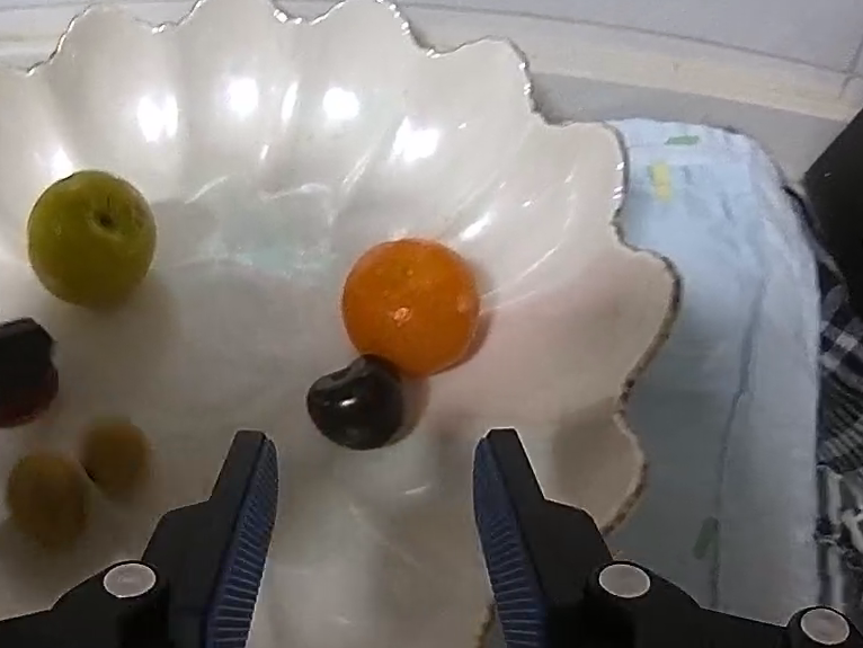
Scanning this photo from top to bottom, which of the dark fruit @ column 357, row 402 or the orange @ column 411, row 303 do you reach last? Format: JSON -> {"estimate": "the dark fruit"}
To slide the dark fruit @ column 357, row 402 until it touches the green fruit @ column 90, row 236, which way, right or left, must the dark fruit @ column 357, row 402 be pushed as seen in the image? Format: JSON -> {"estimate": "left"}
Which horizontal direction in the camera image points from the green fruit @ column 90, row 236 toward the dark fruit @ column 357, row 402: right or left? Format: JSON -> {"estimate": "right"}
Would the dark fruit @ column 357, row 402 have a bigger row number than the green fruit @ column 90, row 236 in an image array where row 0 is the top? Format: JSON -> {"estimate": "yes"}
